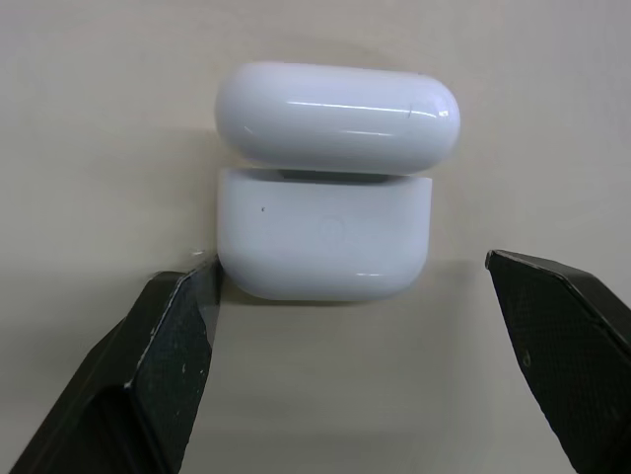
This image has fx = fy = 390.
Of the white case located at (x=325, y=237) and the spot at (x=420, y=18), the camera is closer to the white case located at (x=325, y=237).
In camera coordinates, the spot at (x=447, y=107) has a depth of 76 millimeters.
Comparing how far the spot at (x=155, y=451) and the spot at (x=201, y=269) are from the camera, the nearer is the spot at (x=155, y=451).
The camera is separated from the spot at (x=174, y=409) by 66 millimeters.
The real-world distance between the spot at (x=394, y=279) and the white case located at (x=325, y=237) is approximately 18 millimeters.
